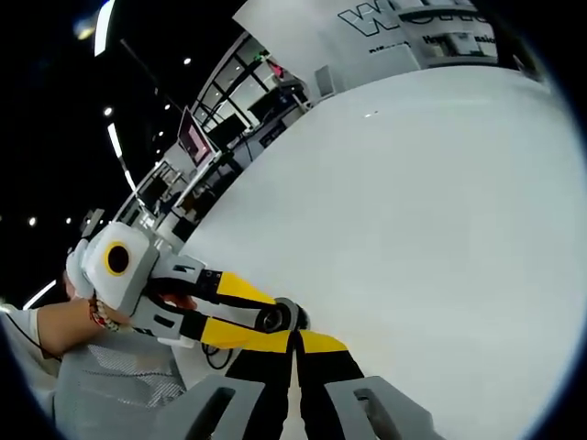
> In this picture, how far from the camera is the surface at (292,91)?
189.3 centimetres.
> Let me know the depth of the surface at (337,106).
Around 60.3 centimetres.
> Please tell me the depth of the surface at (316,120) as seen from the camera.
Roughly 59.3 centimetres.
